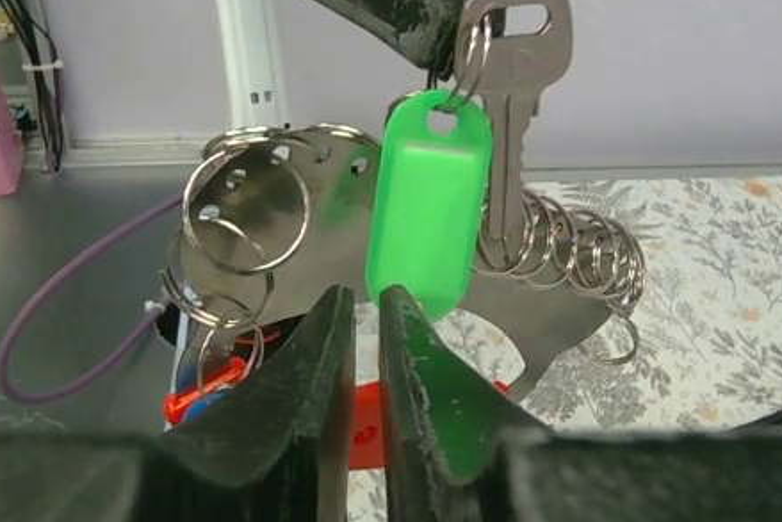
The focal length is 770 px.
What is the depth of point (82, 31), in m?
0.833
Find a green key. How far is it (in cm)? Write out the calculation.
Position in the image: (433, 166)
Endpoints: (376, 194), (480, 211)
Apparent size = √((480 - 376)² + (211 - 194)²) = 105 px
Real size ≈ 2.0 cm
Depth = focal length × real size / apparent size = 770 × 2.0 / 105 = 14.7 cm
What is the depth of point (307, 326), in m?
0.119
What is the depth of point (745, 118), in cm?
99.2
